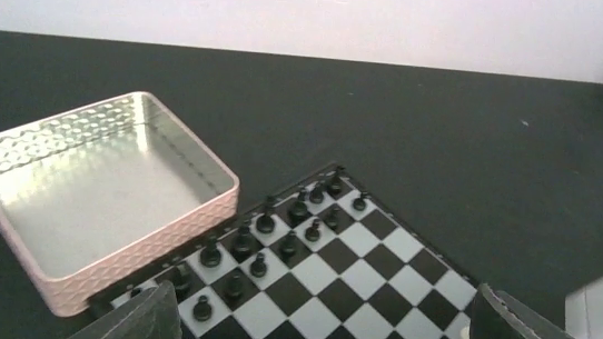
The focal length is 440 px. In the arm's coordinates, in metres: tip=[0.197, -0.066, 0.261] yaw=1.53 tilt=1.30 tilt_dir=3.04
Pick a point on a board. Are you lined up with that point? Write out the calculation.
Board: at (348, 319)
Spot straight below the gripper: below the image
Offset right in the image ≈ 0.075 m
Offset up in the image ≈ 0.135 m
Image right, in the arm's axes = (cos(yaw), sin(yaw)) = (cos(1.53), sin(1.53)) = (0.041, 0.999)
Image up, in the arm's axes = (-sin(yaw), cos(yaw)) = (-0.999, 0.041)
Move = offset right * image right + offset up * image up = 0.075 * (0.041, 0.999) + 0.135 * (-0.999, 0.041) = (-0.132, 0.080) m
Target = tip + move = (0.197, -0.066) + (-0.132, 0.080) = (0.065, 0.014) m
Distance to move = sqrt((-0.132)^2 + 0.080^2) = 0.154 m
Lined up (within 0.02 m)? 0.154 >= 0.02, so no
